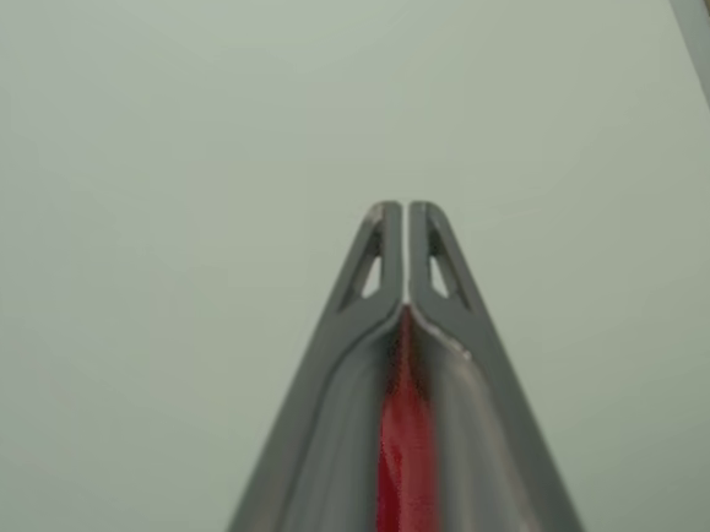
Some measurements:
How far from the camera would you say the surface at (290, 124) is in mm?
=> 587
How long would a straight line from the surface at (101, 368) to the surface at (478, 194) be in mm?
=> 445
Where along the depth axis is the surface at (478, 194), counting from the camera in mm?
=> 585
Tell me the distance from the viewpoint to the surface at (200, 346). [mm]
=> 659
What's the distance from my viewpoint to the surface at (671, 478) in mm?
=> 642
In three-dimensional space, how far apart are the surface at (290, 124) and the surface at (437, 131) in mm?
=> 146
From where the camera sits, does the surface at (437, 131) lie nearer than the surface at (101, 368)? Write 1 for yes and 0 for no.
=> 1
